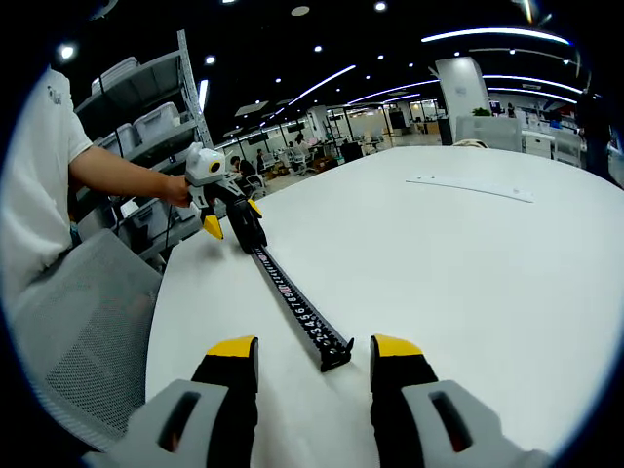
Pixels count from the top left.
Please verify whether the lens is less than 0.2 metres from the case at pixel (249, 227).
Nope.
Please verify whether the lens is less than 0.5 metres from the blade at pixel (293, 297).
Yep.
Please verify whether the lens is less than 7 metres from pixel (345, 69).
Yep.
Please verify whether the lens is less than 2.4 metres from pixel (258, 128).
Nope.
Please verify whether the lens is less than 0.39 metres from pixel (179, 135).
Nope.
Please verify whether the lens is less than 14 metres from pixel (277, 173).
Yep.
